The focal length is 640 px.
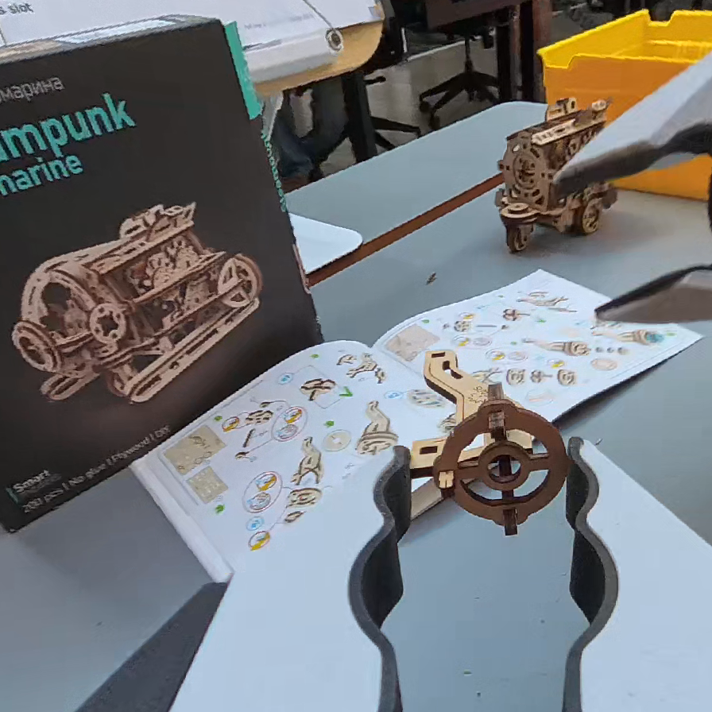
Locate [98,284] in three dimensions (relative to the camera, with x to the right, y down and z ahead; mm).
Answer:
(-109, -25, 334)

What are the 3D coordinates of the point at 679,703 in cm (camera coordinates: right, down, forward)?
(3.7, 3.9, 6.1)

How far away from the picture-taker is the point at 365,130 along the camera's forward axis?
2.704 metres

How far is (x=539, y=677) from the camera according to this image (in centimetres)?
20.3

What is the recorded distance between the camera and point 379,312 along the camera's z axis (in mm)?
465

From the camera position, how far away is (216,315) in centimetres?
37.5

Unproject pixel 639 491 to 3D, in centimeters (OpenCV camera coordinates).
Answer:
(5.0, 2.3, 10.3)

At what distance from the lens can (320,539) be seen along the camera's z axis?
4.02 inches

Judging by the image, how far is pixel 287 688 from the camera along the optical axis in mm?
73

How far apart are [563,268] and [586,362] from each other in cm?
13.9

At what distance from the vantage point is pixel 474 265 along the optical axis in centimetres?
50.6

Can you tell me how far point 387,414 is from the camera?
0.328 m

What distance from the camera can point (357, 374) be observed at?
1.201 ft
